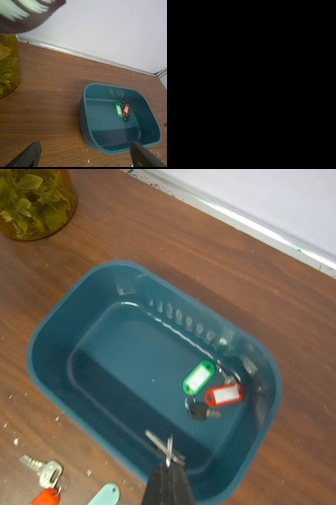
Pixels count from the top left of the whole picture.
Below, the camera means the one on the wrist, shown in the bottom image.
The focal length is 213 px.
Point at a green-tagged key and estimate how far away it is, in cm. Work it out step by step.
Pixel: (199, 377)
Endpoints: (185, 392), (212, 363)
Apparent size = sqrt((212 - 185)^2 + (392 - 363)^2) = 40 px
Actual size: about 5.2 cm
Distance = focal length * actual size / apparent size = 213 * 5.2 / 40 = 27.7 cm
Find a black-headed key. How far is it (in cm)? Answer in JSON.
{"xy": [199, 412], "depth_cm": 26.3}
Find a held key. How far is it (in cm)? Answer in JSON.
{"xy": [168, 451], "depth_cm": 24.2}
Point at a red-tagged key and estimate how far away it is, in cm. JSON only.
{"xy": [225, 395], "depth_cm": 26.6}
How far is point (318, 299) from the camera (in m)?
0.32
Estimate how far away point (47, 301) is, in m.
0.33
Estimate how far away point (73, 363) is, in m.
0.29
